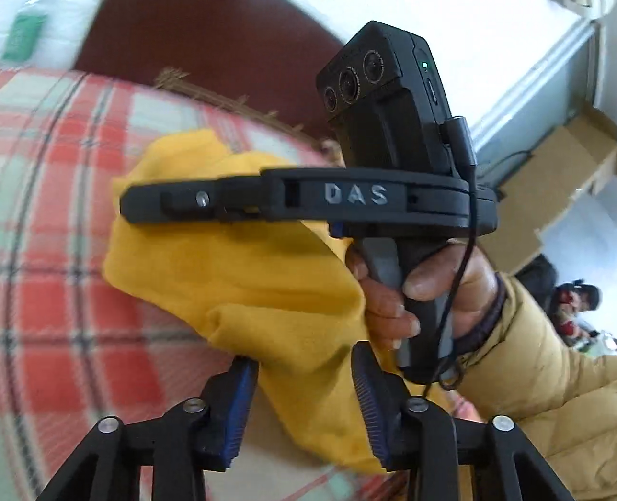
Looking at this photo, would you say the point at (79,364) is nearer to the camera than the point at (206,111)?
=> yes
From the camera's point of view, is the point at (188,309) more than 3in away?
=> yes
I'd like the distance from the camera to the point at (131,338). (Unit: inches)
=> 5.4
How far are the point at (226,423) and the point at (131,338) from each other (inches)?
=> 4.0
